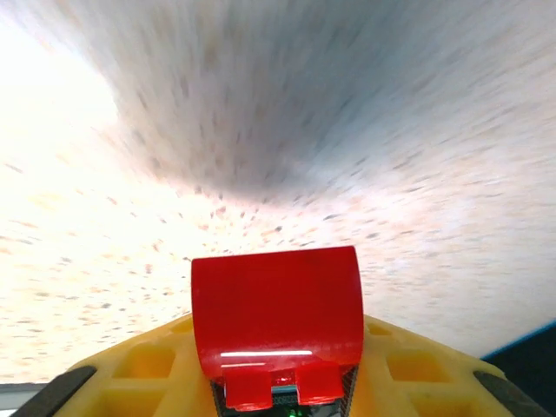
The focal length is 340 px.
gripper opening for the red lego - 3.0 cm
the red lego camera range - 6.0 cm
